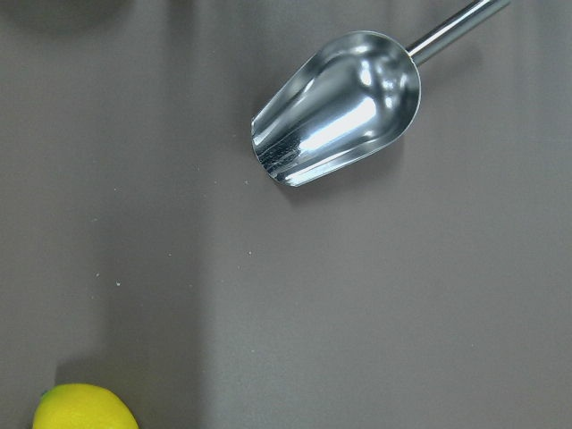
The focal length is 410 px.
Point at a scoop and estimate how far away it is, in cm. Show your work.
Pixel: (340, 107)
Edges: (345, 35), (414, 117)
Size in the image = sqrt((414 - 345)**2 + (117 - 35)**2) = 107 px
Actual size ~ 8.8 cm
Depth = focal length * actual size / size in the image = 410 * 8.8 / 107 = 33.7 cm
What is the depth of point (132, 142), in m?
0.363
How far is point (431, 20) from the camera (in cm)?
37.8
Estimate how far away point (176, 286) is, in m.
0.365
